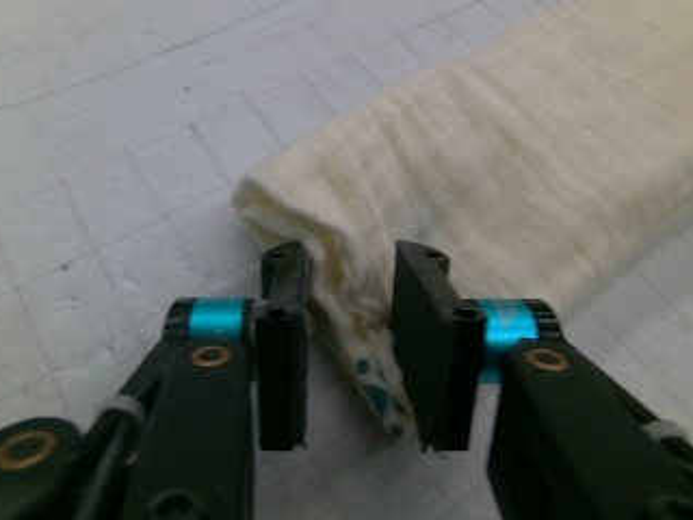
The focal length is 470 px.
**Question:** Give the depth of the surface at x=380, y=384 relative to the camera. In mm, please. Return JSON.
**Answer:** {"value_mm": 92}

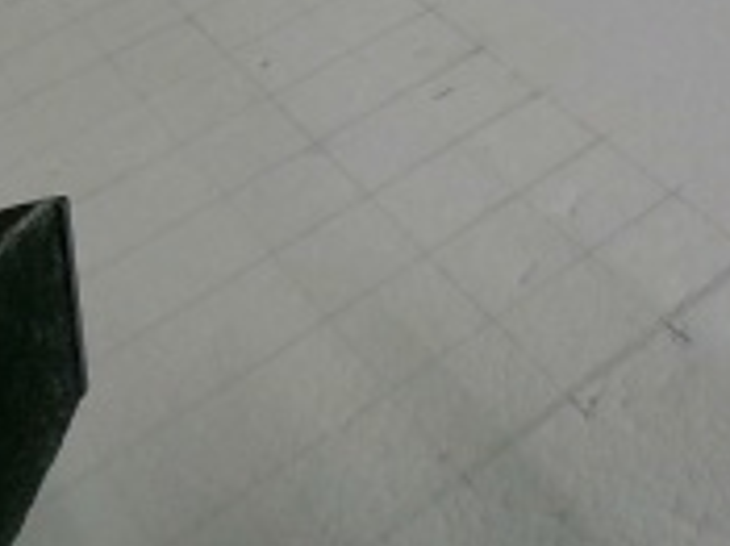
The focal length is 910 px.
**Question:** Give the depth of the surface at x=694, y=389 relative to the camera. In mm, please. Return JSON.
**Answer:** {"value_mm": 159}

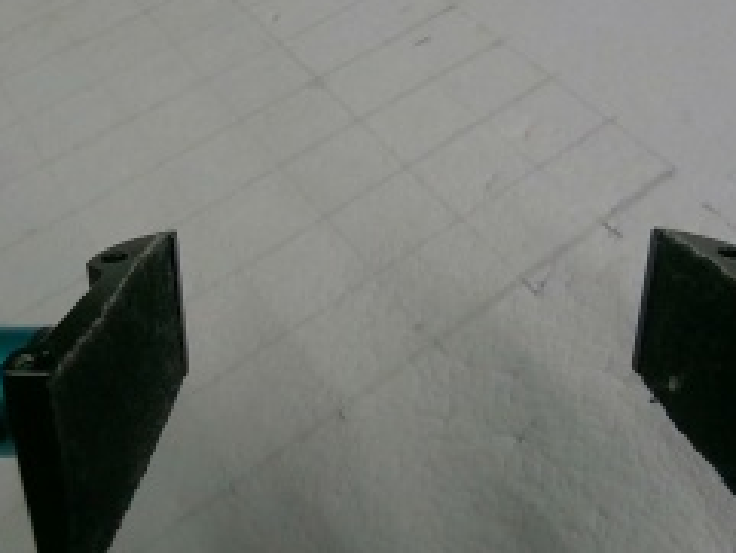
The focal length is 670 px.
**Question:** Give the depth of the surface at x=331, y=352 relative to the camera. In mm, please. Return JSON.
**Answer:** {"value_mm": 136}

